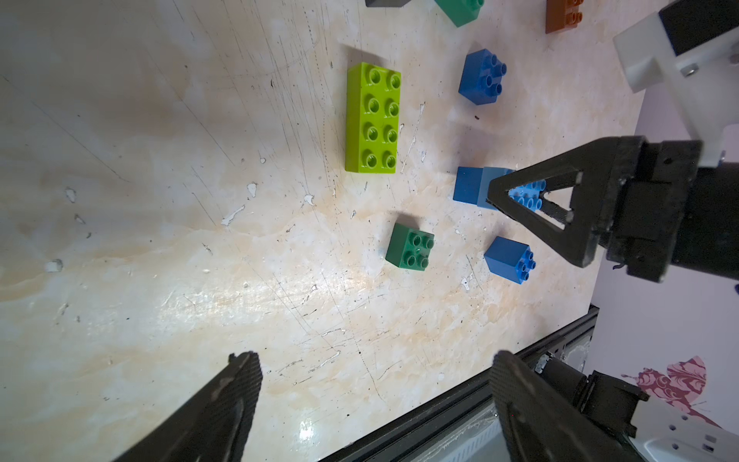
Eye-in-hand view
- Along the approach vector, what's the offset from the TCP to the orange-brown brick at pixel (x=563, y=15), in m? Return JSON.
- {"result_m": 0.279}
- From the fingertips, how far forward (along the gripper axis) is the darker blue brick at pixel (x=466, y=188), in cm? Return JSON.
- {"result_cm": 16.9}
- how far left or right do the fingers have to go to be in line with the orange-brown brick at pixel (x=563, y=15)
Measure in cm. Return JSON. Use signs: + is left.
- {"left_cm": -20.6}
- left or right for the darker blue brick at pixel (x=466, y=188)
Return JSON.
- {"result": "right"}
